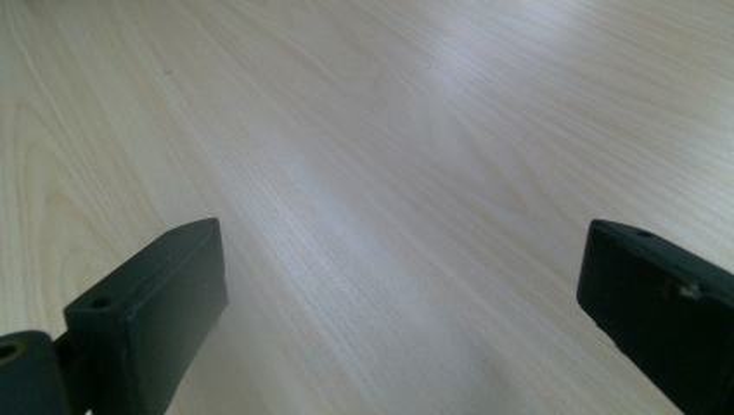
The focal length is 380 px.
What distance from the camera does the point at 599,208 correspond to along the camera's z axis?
0.570 ft

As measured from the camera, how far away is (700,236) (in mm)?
164

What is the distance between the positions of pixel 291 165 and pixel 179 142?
64 mm

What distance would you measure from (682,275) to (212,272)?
0.094m

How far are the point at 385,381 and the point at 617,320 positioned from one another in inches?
3.09

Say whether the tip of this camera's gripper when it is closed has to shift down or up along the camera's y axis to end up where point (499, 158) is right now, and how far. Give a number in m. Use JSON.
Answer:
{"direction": "up", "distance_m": 0.031}

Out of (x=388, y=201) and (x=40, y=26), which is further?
(x=40, y=26)

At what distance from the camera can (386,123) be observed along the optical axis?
0.206 meters

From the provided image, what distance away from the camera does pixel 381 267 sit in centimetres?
15.8

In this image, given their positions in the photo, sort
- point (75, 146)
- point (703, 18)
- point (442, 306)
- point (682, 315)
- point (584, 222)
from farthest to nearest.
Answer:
1. point (703, 18)
2. point (75, 146)
3. point (584, 222)
4. point (442, 306)
5. point (682, 315)

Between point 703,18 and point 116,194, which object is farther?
point 703,18

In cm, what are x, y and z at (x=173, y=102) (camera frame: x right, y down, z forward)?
(-11.2, -6.1, 21.7)

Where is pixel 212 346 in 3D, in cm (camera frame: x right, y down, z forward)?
(-5.8, 5.2, 14.0)

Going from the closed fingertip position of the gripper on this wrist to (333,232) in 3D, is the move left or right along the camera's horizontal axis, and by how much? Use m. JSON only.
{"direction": "left", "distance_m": 0.023}

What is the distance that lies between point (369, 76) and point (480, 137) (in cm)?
7.8

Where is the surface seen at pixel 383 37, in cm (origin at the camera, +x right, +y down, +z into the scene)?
(1.2, -11.5, 25.4)

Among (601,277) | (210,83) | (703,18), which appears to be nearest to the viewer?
(601,277)

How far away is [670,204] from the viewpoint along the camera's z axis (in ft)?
0.571

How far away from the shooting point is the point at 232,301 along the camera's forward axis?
15.0 cm

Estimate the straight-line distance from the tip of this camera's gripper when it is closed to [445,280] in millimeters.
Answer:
53

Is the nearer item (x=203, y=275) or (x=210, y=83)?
(x=203, y=275)

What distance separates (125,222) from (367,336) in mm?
122

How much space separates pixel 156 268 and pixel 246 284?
0.088 meters

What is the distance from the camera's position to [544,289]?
15.1 centimetres

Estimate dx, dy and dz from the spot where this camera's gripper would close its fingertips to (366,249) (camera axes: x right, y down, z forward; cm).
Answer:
(-0.9, 1.2, 5.0)

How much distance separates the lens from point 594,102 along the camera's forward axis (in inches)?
8.45

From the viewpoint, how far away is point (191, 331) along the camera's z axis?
77mm
